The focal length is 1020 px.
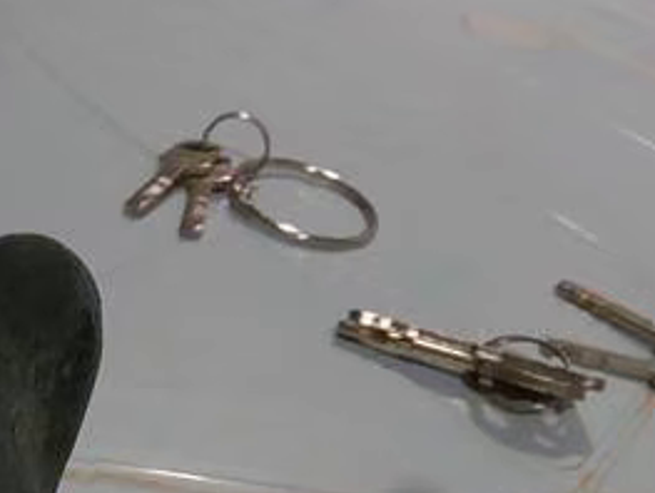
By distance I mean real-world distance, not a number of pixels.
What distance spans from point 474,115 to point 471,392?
189 millimetres

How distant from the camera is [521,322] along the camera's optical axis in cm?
25.5

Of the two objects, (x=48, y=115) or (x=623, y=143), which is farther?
(x=623, y=143)

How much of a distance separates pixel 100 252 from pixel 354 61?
8.16 inches

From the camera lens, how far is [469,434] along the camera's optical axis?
20.9cm

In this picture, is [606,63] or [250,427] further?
[606,63]

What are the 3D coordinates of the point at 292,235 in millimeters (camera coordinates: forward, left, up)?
(260, 9, 3)

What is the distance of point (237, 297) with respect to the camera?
231mm

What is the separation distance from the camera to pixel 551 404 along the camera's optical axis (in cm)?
22.6

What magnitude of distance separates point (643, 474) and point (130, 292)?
116 mm

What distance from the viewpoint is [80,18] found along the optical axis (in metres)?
0.371

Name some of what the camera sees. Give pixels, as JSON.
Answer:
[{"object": "ring", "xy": [250, 183]}]

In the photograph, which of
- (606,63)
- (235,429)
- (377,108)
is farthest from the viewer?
(606,63)

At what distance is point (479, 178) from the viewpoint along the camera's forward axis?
13.05 inches

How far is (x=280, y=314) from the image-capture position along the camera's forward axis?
229 millimetres

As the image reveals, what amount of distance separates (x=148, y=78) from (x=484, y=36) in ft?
0.732

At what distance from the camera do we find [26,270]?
0.305 feet

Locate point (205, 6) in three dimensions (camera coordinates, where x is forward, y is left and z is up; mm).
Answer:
(427, 51, 102)
